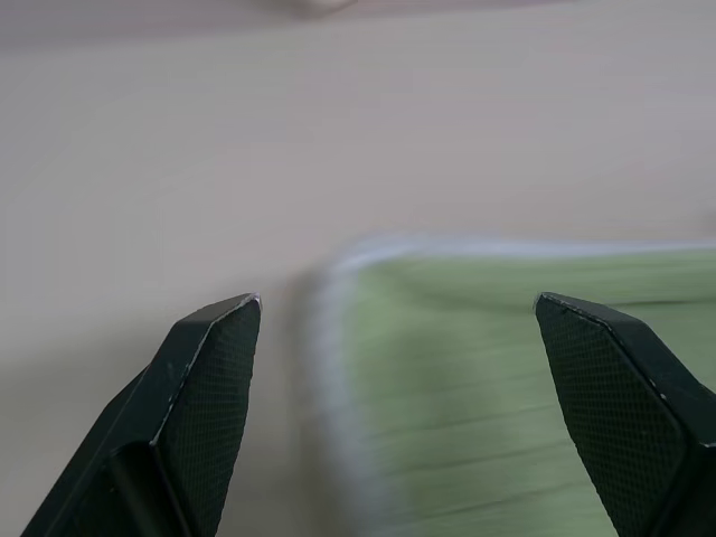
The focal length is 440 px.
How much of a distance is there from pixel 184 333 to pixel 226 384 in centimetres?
1.3

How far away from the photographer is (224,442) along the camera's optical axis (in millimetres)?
76

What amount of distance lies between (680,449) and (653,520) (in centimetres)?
1.3

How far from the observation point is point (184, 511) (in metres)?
0.061

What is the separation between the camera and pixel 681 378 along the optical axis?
6.3 centimetres

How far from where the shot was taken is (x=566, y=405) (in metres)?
0.088

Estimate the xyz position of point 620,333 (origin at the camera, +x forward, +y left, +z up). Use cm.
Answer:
(7.2, -4.3, -1.0)

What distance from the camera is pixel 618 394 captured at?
2.75 inches

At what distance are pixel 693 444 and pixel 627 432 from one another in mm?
12

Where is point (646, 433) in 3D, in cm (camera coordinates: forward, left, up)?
(6.3, -4.2, -2.4)

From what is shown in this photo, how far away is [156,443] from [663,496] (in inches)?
2.68

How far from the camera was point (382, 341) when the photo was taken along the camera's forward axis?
12.7 cm

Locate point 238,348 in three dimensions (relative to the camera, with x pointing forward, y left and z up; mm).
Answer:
(86, 23, -15)

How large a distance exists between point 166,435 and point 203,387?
0.036ft

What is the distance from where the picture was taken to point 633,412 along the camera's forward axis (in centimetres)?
6.6

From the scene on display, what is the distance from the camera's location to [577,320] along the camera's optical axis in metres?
0.082

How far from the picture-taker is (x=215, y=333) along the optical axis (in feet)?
0.246
